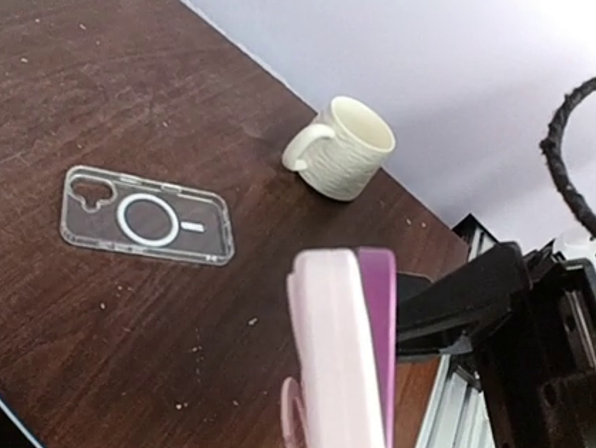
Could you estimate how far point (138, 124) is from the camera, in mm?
about 469 mm
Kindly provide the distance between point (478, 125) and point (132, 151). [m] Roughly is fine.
about 0.47 m
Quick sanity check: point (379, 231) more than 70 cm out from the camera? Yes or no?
no
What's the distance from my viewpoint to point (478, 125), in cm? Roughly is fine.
about 65 cm
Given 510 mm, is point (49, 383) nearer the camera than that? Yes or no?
yes
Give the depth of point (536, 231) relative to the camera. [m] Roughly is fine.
about 0.68 m
